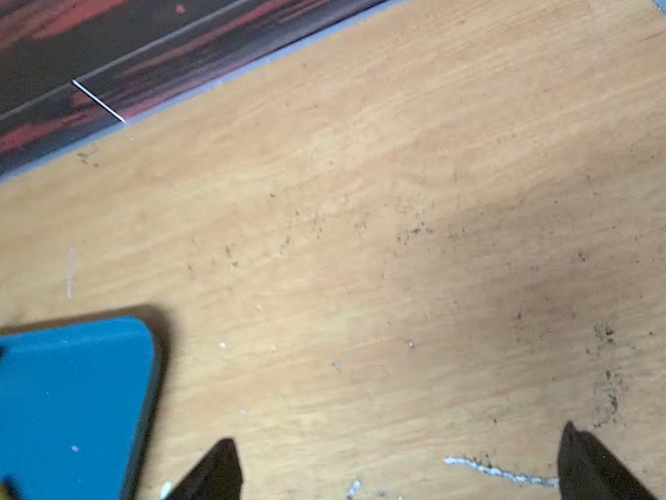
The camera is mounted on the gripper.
The lateral move that lines the hand up with the blue tray @ column 63, row 397 is 21.9 cm to the left.
